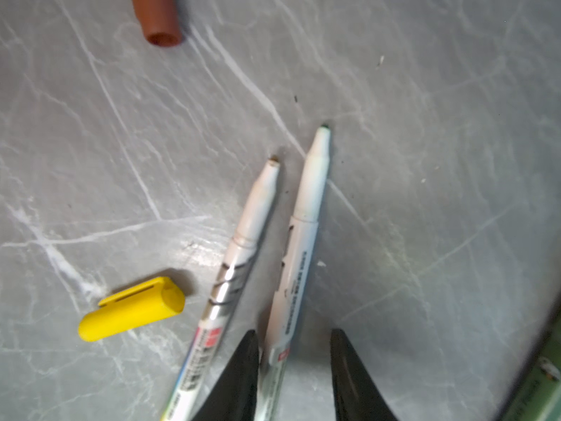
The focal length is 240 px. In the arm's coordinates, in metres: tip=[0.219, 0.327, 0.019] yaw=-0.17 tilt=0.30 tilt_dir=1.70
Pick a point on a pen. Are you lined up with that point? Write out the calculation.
Pen: pixel (232, 275)
Where the gripper would land: (292, 341)
Offset right in the image ≈ -0.024 m
Offset up in the image ≈ 0.025 m
Image right, in the arm's axes = (cos(yaw), sin(yaw)) = (cos(-0.17), sin(-0.17)) = (0.986, -0.169)
Image up, in the arm's axes = (-sin(yaw), cos(yaw)) = (0.169, 0.986)
Move = offset right · image right + offset up · image up = -0.024 · (0.986, -0.169) + 0.025 · (0.169, 0.986) = (-0.019, 0.029) m
Goal = tip + move = (0.219, 0.327) + (-0.019, 0.029) = (0.200, 0.356) m
Length of the move = √((-0.019)² + 0.029²) = 0.035 m
Lined up (within 0.02 m)? 0.035 ≥ 0.02, so no
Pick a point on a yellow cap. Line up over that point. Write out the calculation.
Yellow cap: pixel (152, 301)
Where the gripper would land: (292, 341)
Offset right in the image ≈ -0.051 m
Offset up in the image ≈ 0.019 m
Image right, in the arm's axes = (cos(yaw), sin(yaw)) = (cos(-0.17), sin(-0.17)) = (0.986, -0.169)
Image up, in the arm's axes = (-sin(yaw), cos(yaw)) = (0.169, 0.986)
Move = offset right · image right + offset up · image up = -0.051 · (0.986, -0.169) + 0.019 · (0.169, 0.986) = (-0.047, 0.027) m
Goal = tip + move = (0.219, 0.327) + (-0.047, 0.027) = (0.172, 0.354) m
Length of the move = √((-0.047)² + 0.027²) = 0.054 m
Lined up before the move (within 0.02 m)? 0.054 ≥ 0.02, so no
